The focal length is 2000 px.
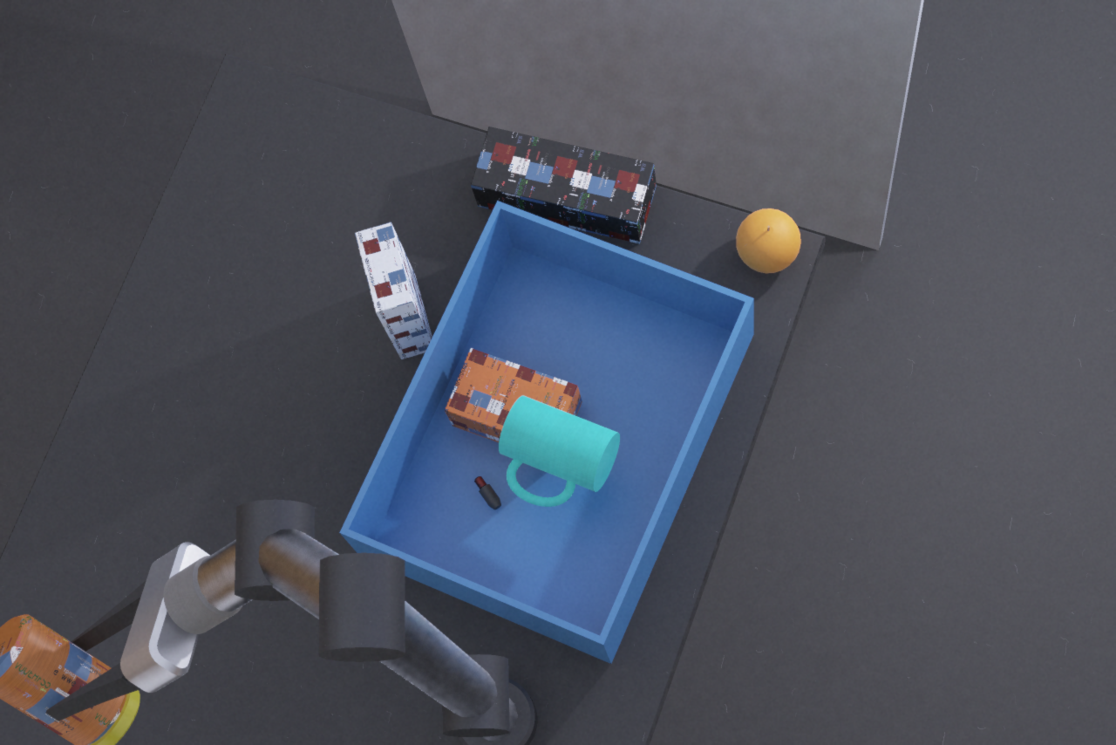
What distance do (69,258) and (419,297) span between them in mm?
1250

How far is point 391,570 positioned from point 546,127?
1791mm

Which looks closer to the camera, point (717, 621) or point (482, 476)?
point (482, 476)

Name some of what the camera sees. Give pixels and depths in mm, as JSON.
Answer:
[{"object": "jar", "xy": [54, 677], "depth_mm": 1775}, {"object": "plug", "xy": [487, 493], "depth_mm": 2190}]

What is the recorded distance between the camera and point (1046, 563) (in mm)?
3019

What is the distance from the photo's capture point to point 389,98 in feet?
11.00

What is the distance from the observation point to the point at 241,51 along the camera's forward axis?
3403 mm

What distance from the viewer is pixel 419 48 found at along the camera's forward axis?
308.9 centimetres

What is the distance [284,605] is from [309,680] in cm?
8.7

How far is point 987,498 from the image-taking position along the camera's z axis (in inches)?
120.37

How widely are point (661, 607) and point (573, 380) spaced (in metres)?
0.27

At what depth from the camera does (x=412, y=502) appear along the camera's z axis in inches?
86.99

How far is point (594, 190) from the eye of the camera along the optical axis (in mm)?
2233

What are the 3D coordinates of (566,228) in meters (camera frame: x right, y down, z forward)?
(0.009, -0.155, 2.164)

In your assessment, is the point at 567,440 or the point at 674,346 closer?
the point at 567,440

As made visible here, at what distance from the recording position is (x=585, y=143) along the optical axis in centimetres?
321.3

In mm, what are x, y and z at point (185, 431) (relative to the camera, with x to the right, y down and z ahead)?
(-420, 66, 2261)

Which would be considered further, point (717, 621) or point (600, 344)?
point (717, 621)
